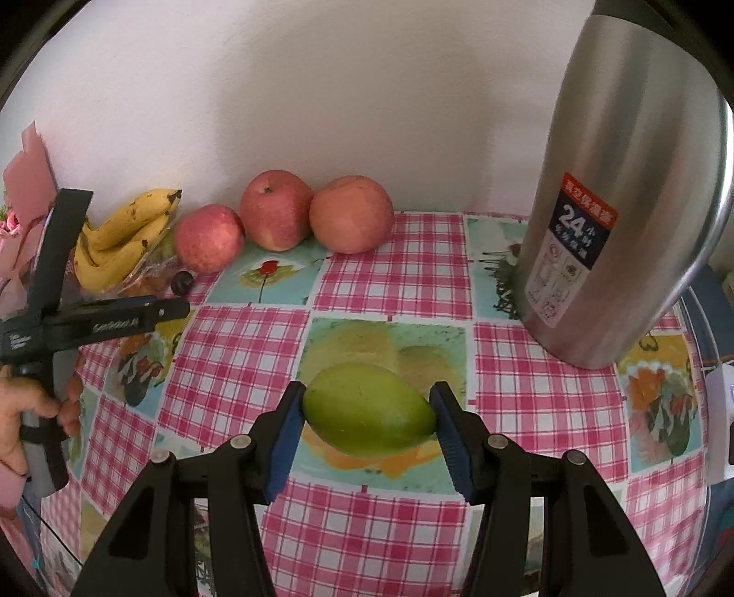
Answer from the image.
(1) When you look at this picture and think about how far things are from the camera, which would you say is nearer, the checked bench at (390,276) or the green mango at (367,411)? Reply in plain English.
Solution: Of the two, the checked bench at (390,276) and the green mango at (367,411), the one nearest the camera is the green mango.
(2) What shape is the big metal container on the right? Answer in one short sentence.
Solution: It is a tall cylinder that narrows towards the top.
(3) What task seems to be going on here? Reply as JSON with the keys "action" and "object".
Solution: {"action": "gripping", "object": "green fruit"}
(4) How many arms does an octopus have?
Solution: Eight arms
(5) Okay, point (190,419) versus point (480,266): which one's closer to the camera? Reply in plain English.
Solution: Between point (190,419) and point (480,266), the one closer to the camera is point (190,419).
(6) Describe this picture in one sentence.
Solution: A black two-fingered gripper holds a green fruit over a table with a pink checked cloth, with bananas, three reddish round fruits and a tall metal flask near the wall, and a hand on a black device at the left.
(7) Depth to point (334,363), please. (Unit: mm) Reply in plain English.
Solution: Judging by eye, point (334,363) is 188 mm from the camera.
